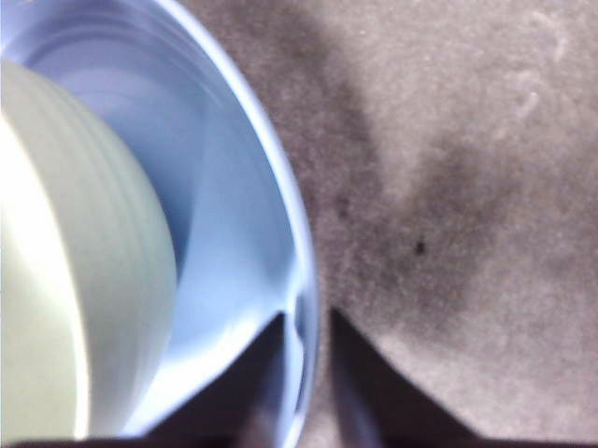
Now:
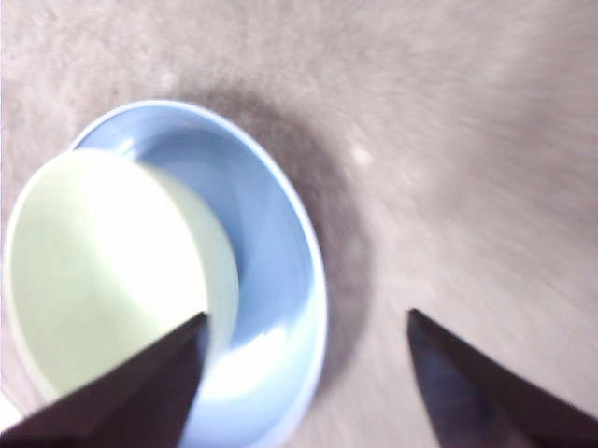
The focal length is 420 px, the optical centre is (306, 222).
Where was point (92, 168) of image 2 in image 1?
out of view
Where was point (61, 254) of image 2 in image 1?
out of view
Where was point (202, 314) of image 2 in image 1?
on the gripper
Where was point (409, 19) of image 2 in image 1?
out of view
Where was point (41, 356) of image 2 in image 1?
out of view
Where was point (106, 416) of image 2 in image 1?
on the gripper
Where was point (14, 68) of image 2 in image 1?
out of view
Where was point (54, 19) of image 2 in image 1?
out of view
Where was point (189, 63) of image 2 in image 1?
out of view
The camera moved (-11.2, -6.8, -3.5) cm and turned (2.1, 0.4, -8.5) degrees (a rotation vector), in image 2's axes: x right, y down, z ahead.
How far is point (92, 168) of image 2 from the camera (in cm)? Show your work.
Same point in image 1: out of view, so can't triangulate
Estimated depth: about 18.9 cm
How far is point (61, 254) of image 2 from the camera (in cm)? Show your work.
Same point in image 1: out of view, so can't triangulate
Estimated depth: about 23.0 cm
